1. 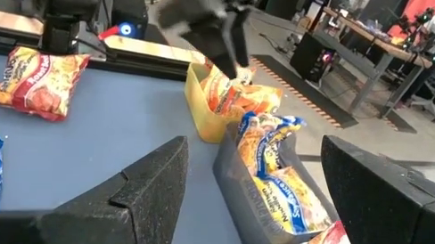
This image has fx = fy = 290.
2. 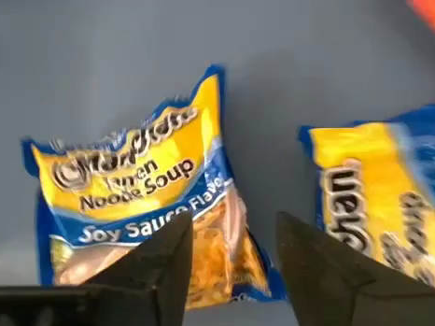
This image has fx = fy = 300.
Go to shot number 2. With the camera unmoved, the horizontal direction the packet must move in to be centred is right.
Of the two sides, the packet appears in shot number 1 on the left.
